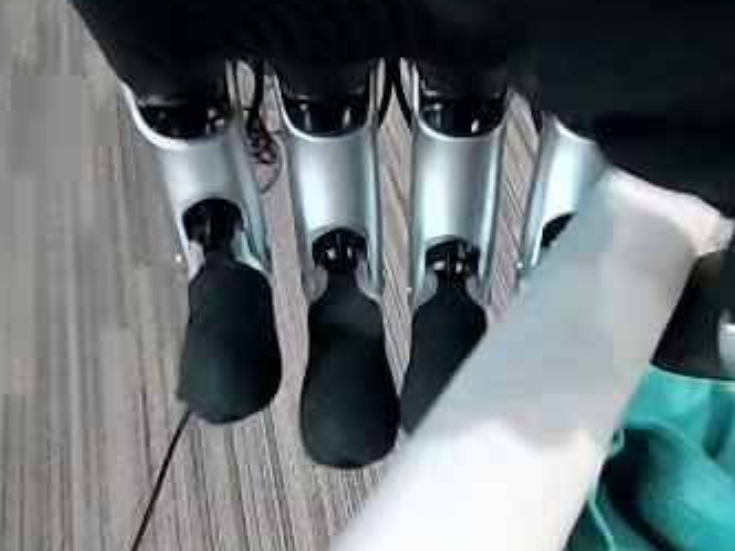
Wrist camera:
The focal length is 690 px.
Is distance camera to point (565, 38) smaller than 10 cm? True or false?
true
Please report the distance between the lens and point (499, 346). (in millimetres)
It's about 92 mm away.
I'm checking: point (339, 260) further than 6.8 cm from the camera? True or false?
true
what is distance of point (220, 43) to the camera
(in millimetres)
Around 89 mm.
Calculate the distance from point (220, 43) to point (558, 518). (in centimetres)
Approximately 7.1 cm.
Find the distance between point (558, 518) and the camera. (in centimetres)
The camera is 8.0 cm from point (558, 518).
